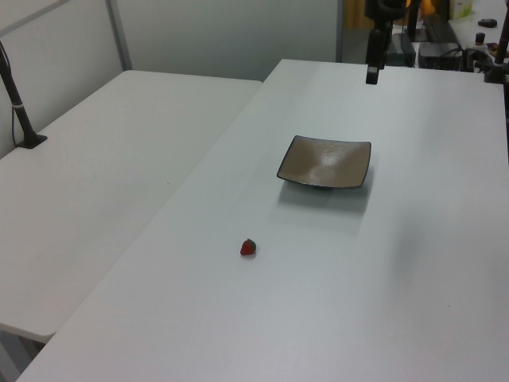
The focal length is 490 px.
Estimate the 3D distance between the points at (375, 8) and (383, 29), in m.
0.039
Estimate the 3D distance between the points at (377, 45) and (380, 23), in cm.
4.5
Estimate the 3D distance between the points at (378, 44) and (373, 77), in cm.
6.9
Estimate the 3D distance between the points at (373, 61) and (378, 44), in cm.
3.1
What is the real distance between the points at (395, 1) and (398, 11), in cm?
2.1
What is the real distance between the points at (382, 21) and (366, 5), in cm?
4.5
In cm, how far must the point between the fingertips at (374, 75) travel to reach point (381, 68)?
4.4
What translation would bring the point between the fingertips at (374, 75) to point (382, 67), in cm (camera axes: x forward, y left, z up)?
3.0, -2.2, 2.4
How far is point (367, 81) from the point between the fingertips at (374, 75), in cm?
5.0
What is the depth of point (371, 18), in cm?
89.1
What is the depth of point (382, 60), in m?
0.996
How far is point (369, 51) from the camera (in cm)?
88.3
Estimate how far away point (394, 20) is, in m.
0.881
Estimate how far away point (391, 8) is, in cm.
86.9
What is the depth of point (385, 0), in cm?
86.6
